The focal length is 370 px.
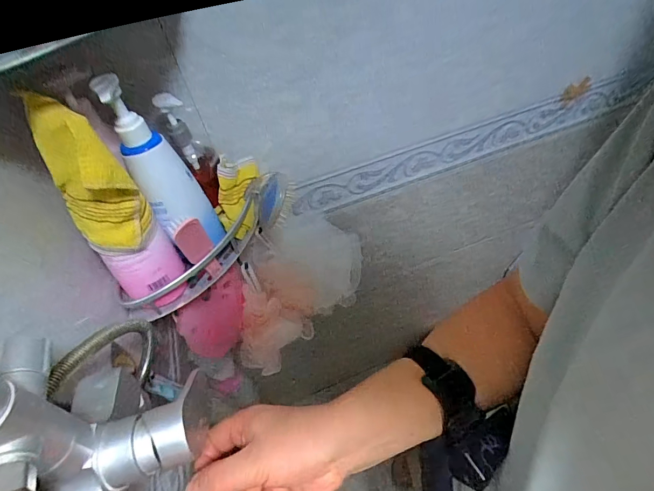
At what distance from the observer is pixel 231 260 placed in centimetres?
49.1

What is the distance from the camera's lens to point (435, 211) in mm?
776

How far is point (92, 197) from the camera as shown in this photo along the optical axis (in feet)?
1.117

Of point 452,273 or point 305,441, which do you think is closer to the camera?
point 305,441

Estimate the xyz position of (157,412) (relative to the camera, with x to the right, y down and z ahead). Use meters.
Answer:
(-0.119, 0.117, 0.259)

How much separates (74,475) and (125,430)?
36 mm

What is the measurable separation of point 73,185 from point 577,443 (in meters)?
0.430

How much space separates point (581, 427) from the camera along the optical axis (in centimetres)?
21.7

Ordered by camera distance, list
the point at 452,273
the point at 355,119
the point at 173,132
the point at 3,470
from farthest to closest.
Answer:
the point at 452,273 > the point at 355,119 > the point at 173,132 > the point at 3,470

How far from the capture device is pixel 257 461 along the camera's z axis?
27.0 centimetres

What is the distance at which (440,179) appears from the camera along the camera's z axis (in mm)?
705

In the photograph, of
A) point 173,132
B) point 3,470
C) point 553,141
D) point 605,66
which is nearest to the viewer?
point 3,470

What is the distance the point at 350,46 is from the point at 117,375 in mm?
398

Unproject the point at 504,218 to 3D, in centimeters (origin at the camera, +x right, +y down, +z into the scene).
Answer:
(41.4, -6.2, 86.0)

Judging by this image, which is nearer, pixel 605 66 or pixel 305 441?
pixel 305 441

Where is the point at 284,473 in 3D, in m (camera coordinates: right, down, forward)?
(-0.031, 0.165, 0.267)

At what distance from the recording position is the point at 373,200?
685mm

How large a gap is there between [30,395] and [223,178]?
324mm

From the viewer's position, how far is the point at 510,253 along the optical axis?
96.2cm

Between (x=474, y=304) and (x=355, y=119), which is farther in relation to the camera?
(x=355, y=119)

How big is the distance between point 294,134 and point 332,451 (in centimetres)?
38.4

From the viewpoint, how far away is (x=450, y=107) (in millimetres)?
561

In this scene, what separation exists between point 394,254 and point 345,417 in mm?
589
